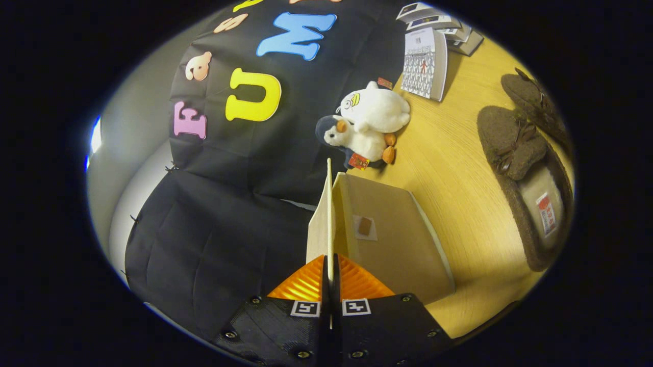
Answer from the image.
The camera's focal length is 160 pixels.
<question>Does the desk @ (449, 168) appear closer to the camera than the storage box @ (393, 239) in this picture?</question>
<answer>Nope.</answer>
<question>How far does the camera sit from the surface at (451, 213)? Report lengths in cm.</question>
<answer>22.8</answer>
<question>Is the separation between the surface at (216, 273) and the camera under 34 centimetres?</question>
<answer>Nope.</answer>
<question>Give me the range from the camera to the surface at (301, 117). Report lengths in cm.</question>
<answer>63.1</answer>
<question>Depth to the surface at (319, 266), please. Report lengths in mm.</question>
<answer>116</answer>
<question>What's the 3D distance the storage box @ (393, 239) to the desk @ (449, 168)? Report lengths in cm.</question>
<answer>19.2</answer>
